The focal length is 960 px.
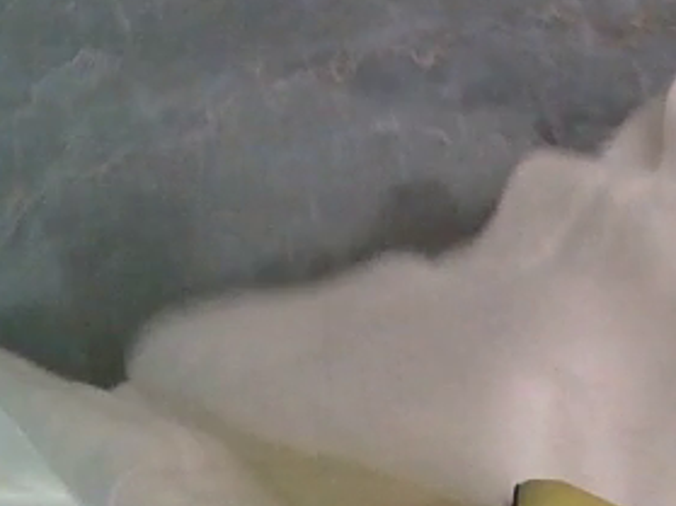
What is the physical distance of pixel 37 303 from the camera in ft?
0.773

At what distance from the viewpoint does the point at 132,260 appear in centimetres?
23.9

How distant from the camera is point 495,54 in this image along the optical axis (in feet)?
0.843

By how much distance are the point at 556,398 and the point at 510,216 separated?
2.00 inches

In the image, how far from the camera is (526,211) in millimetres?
257

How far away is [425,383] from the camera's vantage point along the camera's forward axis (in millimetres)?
239

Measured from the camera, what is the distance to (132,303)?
0.240 meters

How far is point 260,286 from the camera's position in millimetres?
245

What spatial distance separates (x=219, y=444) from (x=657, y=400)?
0.110m

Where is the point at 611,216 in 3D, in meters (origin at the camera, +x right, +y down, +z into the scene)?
(0.075, -0.010, 0.253)

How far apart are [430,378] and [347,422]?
0.023 meters

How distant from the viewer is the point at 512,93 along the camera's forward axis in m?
0.258

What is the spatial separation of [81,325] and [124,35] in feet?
0.229

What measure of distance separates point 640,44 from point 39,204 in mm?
167

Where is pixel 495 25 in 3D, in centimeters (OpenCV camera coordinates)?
(4.3, -6.3, 25.7)

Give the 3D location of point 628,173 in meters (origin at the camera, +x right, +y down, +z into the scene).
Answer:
(0.082, -0.022, 0.258)

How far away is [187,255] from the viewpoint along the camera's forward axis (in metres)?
0.242

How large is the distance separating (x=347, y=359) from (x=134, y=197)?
65mm
